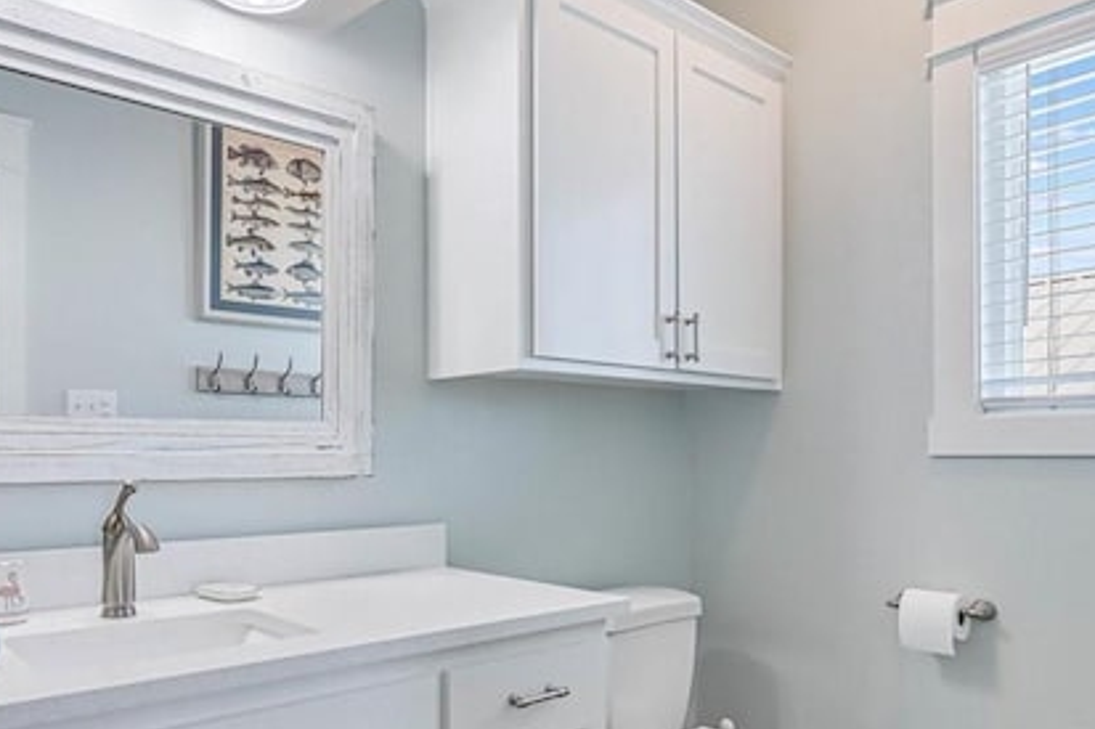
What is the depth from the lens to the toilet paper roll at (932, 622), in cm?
197.2
